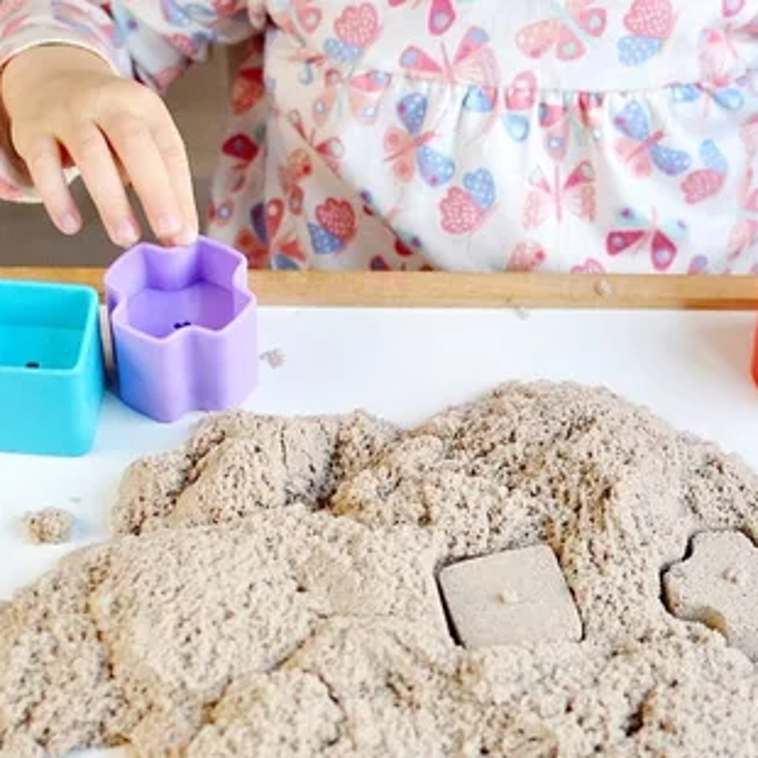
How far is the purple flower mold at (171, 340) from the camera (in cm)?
81.2
